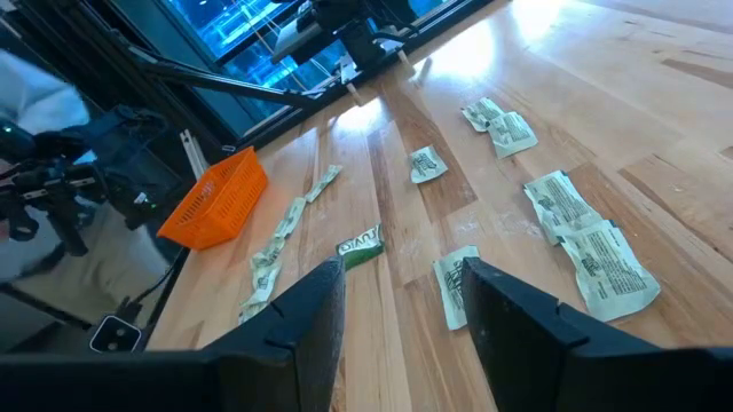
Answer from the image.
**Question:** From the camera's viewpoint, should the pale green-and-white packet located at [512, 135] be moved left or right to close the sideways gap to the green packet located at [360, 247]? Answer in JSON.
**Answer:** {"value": "left"}

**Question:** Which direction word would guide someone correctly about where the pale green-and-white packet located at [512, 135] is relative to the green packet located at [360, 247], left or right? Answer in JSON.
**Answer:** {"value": "right"}

